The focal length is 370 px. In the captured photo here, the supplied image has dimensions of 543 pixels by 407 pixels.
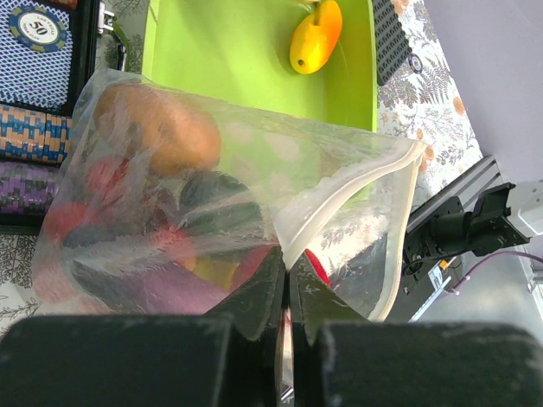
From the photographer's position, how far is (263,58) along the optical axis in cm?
48.1

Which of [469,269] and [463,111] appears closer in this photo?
[469,269]

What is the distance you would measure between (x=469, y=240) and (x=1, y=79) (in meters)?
0.58

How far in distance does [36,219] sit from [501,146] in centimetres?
85.0

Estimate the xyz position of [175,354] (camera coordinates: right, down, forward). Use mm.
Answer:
(-8, 13, 32)

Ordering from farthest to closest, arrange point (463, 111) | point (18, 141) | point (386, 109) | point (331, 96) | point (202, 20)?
point (463, 111) > point (386, 109) > point (331, 96) > point (202, 20) > point (18, 141)

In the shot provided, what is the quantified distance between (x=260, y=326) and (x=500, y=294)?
0.80 meters

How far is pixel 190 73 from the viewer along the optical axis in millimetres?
420

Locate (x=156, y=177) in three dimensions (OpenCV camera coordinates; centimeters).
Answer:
(-6.7, -1.5, 22.4)

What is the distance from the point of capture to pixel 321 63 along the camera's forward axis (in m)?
0.48

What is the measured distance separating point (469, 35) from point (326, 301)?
33.24 inches

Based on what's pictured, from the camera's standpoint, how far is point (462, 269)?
64.9 cm

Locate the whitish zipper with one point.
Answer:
(339, 200)

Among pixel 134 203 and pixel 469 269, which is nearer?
pixel 134 203

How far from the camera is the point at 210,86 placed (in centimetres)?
43.0

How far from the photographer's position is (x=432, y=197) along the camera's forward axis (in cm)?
64.2

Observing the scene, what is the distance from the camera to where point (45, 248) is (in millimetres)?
274

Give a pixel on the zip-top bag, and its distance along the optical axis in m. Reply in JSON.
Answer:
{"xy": [183, 187], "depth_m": 0.209}

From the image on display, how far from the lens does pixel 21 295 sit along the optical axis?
0.30m
